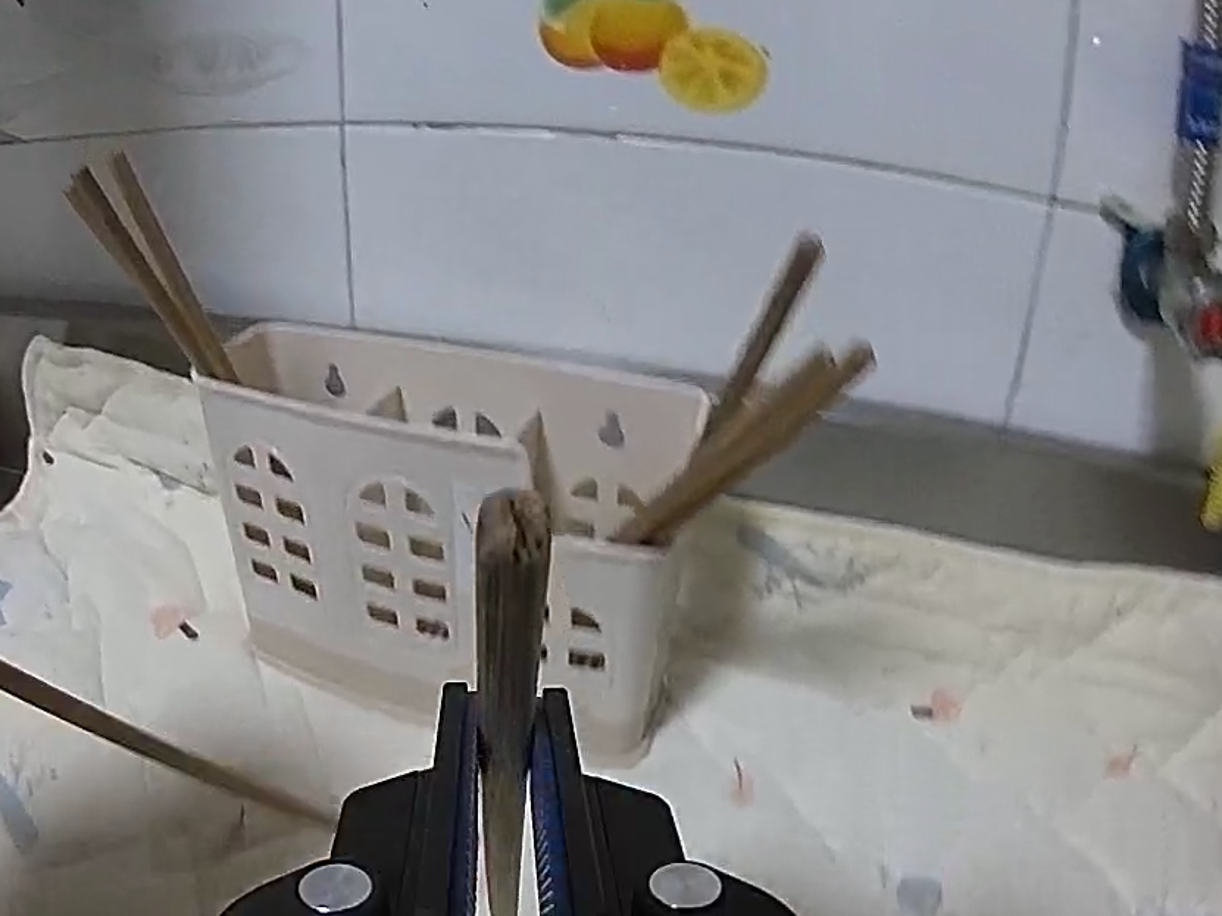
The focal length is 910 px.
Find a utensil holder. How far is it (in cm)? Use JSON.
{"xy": [359, 452], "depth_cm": 31.8}
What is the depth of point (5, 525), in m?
0.476
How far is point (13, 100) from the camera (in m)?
0.466
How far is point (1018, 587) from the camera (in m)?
0.369
